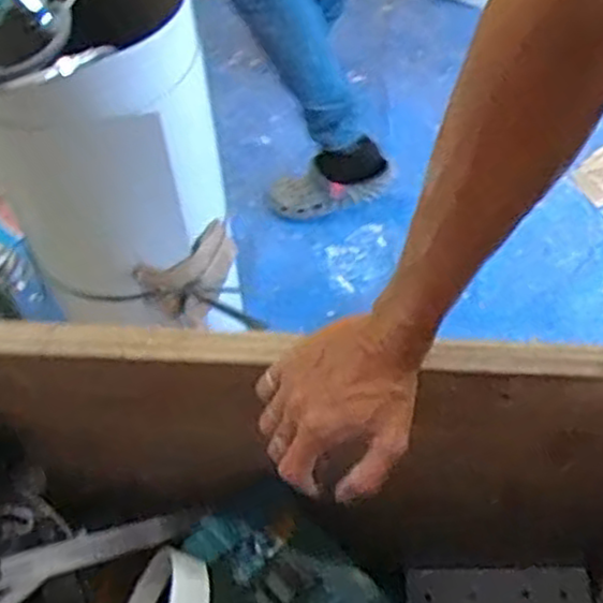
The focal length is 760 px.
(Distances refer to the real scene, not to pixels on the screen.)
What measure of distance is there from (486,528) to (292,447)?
29.4 cm

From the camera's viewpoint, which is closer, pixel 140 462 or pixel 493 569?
pixel 493 569

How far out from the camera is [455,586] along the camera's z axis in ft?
2.326

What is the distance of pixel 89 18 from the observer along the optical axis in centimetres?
93.7

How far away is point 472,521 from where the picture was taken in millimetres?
732

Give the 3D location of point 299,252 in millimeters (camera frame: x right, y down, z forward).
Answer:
(-4, -100, 1548)

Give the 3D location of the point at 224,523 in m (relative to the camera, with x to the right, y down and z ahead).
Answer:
(-0.068, 0.194, 0.679)

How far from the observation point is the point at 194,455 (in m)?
0.804

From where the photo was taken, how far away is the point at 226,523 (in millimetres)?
681

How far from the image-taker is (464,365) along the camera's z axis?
1.852 ft

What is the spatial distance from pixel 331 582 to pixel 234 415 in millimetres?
196

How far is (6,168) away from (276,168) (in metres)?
0.771

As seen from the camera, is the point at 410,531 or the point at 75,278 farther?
the point at 75,278

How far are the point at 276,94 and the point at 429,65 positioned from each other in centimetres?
38.0

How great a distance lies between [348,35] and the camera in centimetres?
191.2

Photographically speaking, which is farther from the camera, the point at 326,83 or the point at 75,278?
the point at 326,83

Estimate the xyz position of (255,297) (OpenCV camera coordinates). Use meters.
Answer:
(-0.093, -0.008, 1.546)

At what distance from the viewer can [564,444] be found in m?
0.743

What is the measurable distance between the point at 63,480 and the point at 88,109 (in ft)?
1.258

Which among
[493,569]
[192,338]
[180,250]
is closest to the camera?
[192,338]

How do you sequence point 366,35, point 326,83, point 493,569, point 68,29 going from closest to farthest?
point 493,569 < point 68,29 < point 326,83 < point 366,35

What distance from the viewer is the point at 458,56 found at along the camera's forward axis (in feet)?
6.111

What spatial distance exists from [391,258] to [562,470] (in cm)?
85.3
